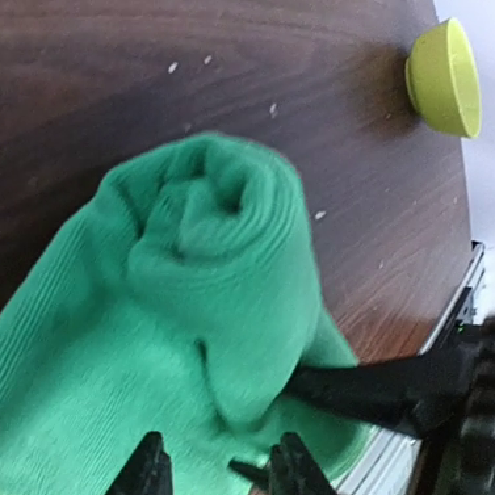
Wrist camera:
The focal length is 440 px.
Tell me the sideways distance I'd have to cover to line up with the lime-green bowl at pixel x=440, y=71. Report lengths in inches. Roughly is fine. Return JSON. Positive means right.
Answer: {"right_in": 7}
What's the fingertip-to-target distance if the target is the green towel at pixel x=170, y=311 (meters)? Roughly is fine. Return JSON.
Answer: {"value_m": 0.05}
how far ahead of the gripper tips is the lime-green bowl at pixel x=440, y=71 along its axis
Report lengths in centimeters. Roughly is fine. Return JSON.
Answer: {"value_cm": 28}
